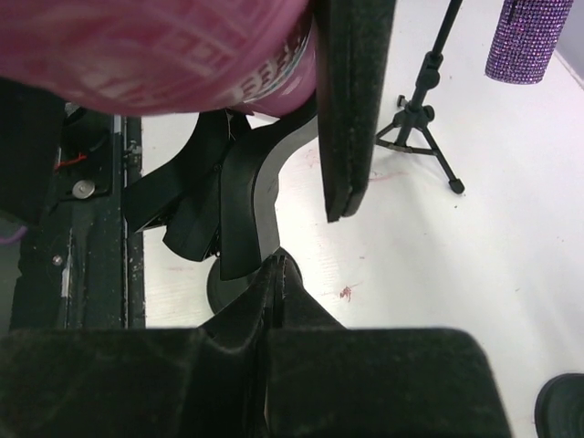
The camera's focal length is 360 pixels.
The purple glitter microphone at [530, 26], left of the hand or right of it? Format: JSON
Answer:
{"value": "right"}
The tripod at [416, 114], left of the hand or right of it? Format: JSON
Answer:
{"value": "right"}
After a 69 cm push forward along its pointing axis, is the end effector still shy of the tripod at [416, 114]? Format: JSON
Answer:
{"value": false}
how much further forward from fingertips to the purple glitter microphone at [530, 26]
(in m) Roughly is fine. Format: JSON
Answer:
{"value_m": 0.15}
